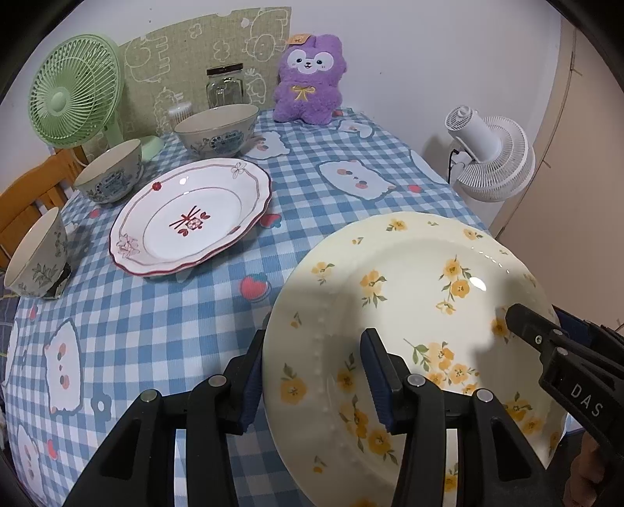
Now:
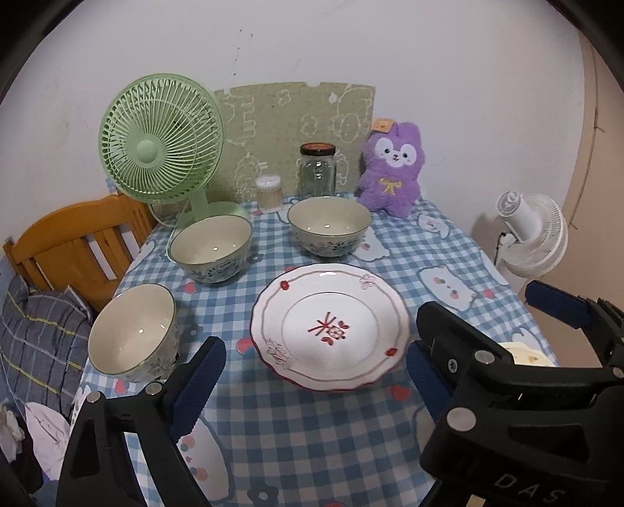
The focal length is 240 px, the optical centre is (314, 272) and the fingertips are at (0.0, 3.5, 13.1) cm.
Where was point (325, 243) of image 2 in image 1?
[201, 140]
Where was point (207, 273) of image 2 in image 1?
[97, 190]
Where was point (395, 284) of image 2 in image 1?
[284, 176]
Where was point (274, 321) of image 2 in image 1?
[139, 220]
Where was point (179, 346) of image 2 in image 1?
[71, 260]
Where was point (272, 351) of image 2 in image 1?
[122, 243]
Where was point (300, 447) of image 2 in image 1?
[133, 348]
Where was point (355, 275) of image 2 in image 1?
[227, 166]
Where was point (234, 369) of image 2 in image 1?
[102, 272]
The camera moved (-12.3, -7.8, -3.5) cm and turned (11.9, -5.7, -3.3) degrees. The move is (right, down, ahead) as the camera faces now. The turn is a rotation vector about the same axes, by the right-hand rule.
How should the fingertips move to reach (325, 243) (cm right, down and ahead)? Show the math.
Match in image 1: (201, 140)
Lens distortion: too large to triangulate
Estimated depth ≈ 32.3 cm
Right of the camera = (x - centre x) × depth / focal length = (325 - 314) × 32.3 / 240 = 1.5 cm
Down from the camera = (y - centre y) × depth / focal length = (243 - 272) × 32.3 / 240 = -3.9 cm
Offset = (right, down, depth) - fingertips = (1.5, -3.9, 32.3) - (0.0, 3.5, 13.1) = (1.5, -7.4, 19.2) cm
If I closed now, would that point be between the fingertips? no
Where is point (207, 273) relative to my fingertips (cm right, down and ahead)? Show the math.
Match in image 1: (97, 190)
Lens distortion: too large to triangulate
Estimated depth ≈ 28.9 cm
Right of the camera ≈ -13.8 cm
Down from the camera ≈ 0.1 cm
Offset = (right, down, depth) - fingertips = (-13.8, 0.1, 28.9) - (0.0, 3.5, 13.1) = (-13.8, -3.4, 15.8) cm
If I closed now, would that point be between the fingertips? no
